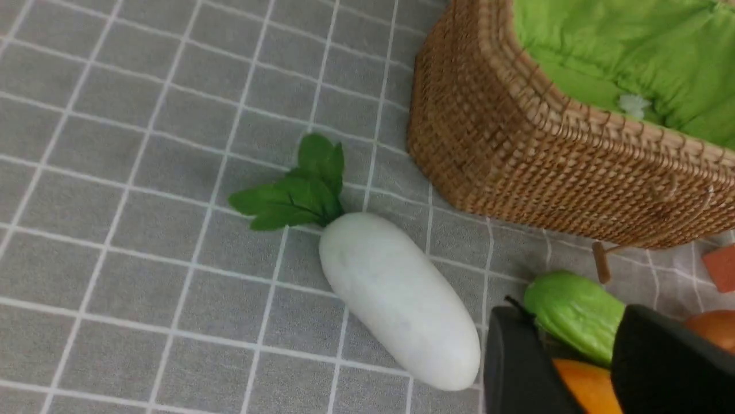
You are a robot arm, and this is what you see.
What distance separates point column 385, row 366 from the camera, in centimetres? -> About 32.3 cm
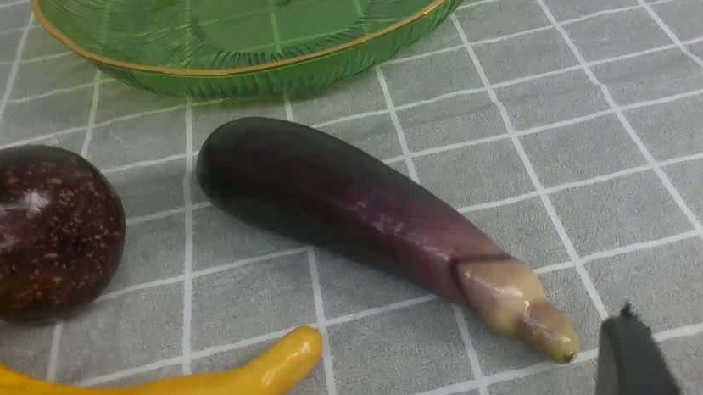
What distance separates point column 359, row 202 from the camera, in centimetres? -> About 26.9 cm
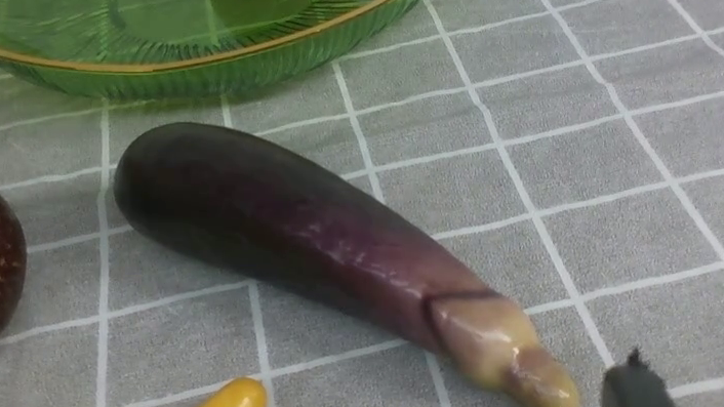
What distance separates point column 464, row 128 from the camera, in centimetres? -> About 34.3 cm
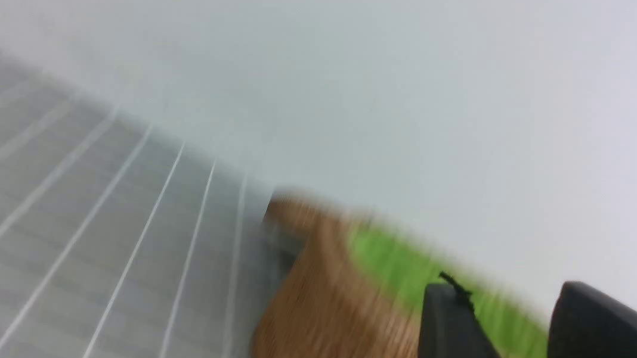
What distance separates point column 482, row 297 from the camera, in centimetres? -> About 52.4 cm
